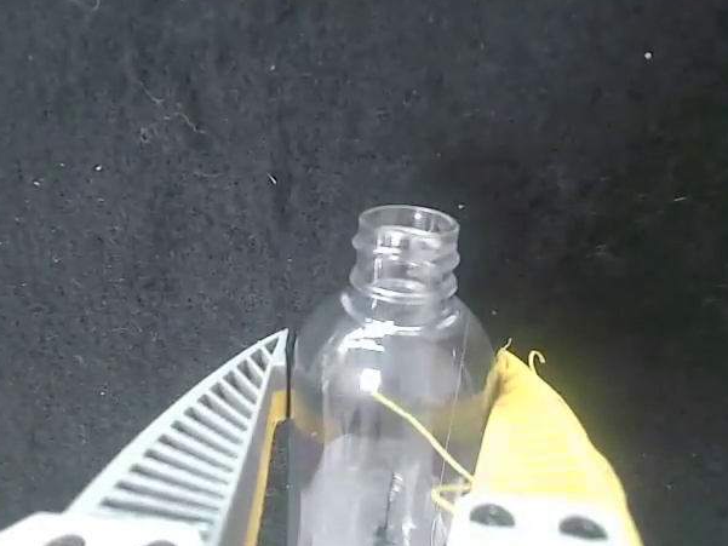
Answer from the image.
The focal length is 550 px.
The distance from the camera to the spot at pixel (703, 509) is 13.8 cm.
When the spot at pixel (32, 291) and the spot at pixel (420, 99) are compared by camera distance, the farther is the spot at pixel (32, 291).
In this photo, of the spot at pixel (28, 153) and the spot at pixel (568, 165), the one closer to the camera is the spot at pixel (568, 165).
The camera is separated from the spot at pixel (450, 93) by 12.0 cm.
